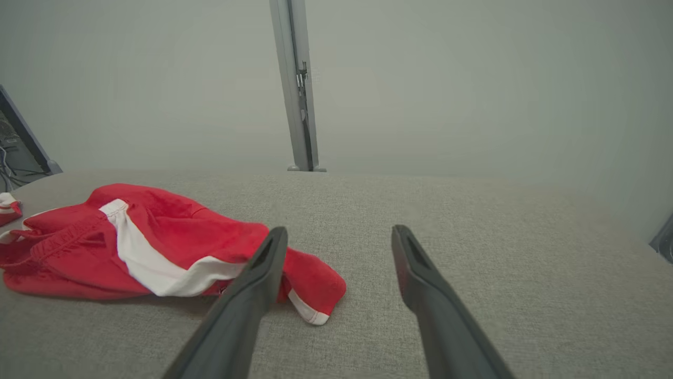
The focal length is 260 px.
Q: Next: depth of the spot at pixel [468, 197] minus depth of the spot at pixel [453, 264].
A) 26 mm
B) 54 mm
C) 110 mm
D) 225 mm
A: C)
Q: Next: depth of the spot at pixel [451, 116] minus depth of the spot at pixel [468, 214].
A) 130 mm
B) 285 mm
A: B)
Q: Next: depth of the spot at pixel [91, 98] minus depth of the spot at pixel [561, 25].
A) 96 mm
B) 280 mm
C) 164 mm
D) 477 mm
A: B)
Q: From where this photo was taken, how far away is the spot at pixel [187, 242]?
A) 142 mm
B) 235 mm
A: B)
